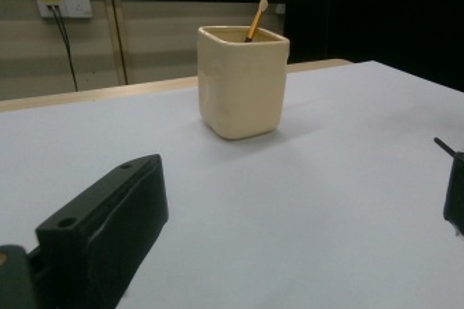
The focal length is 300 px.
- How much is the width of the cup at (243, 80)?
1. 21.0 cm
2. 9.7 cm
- 2.
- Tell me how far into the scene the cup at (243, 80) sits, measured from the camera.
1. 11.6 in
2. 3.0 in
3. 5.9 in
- 1.
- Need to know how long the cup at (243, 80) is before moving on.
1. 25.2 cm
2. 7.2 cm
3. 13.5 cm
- 3.
